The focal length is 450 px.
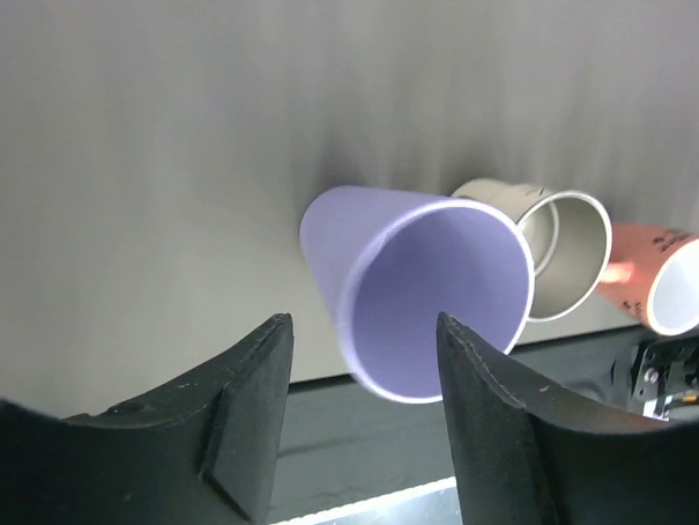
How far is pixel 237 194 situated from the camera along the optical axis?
26.5 cm

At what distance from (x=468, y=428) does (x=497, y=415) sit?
0.082 feet

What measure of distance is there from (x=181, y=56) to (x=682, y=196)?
40.8 centimetres

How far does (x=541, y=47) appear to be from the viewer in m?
0.294

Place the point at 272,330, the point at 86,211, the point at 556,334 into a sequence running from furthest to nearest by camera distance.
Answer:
the point at 556,334 > the point at 86,211 > the point at 272,330

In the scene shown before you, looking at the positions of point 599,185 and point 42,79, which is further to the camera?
point 599,185

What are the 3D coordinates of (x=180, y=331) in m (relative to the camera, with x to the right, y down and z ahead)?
(-0.105, 0.043, 0.281)

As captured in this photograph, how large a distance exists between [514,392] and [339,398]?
0.267 meters

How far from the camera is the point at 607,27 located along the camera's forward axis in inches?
11.98

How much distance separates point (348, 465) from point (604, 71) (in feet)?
1.156

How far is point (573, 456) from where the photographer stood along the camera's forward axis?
0.160 ft

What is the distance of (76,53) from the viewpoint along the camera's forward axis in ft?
0.720

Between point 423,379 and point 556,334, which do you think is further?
point 556,334

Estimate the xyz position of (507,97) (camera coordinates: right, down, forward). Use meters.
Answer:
(0.106, -0.110, 0.298)

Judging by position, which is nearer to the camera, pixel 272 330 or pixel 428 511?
pixel 272 330

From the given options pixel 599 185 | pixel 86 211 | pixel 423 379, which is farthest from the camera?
pixel 599 185

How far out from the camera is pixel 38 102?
22.1 cm

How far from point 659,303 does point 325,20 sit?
0.291 metres

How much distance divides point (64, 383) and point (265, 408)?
22.2 centimetres

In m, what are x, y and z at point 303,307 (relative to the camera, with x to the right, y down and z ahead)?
(-0.031, 0.030, 0.302)

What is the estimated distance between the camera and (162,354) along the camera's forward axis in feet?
0.926

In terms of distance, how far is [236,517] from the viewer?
0.086 meters

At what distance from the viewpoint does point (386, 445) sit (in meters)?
0.364
